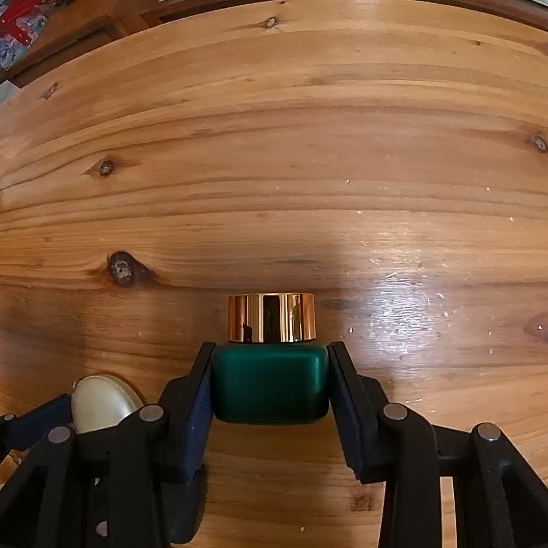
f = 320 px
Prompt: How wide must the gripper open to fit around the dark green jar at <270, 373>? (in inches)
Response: 1.4 inches

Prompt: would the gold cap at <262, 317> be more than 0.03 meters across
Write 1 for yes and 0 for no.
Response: 0

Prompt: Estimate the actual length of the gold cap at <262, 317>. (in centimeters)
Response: 2.8 centimeters

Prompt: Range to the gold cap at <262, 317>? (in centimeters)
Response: 9.9 centimeters

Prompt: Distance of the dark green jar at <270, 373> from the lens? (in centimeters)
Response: 9.3 centimeters

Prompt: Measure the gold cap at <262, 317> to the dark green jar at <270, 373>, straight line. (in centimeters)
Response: 1.8 centimeters

